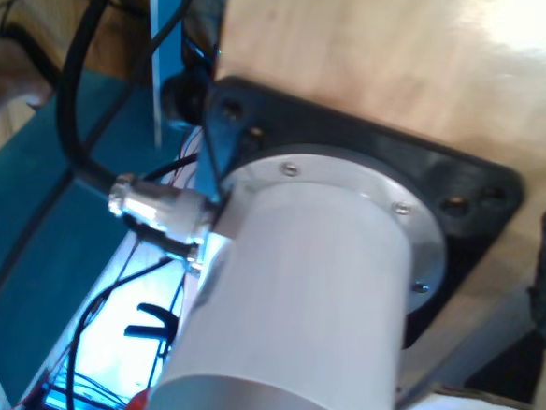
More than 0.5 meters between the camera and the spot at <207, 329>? No
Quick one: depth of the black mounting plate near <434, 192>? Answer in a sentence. Its depth is about 0.255 meters.
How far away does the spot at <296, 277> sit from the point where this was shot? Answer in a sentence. It's 0.217 meters away.
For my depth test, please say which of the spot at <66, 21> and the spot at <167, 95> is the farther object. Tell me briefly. The spot at <66, 21>, by depth.
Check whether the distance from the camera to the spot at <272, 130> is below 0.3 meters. Yes
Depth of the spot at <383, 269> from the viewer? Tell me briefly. Looks like 0.241 meters.
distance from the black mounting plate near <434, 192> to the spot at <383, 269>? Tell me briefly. Just about 0.044 meters.
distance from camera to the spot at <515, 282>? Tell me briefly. 0.284 meters or so.
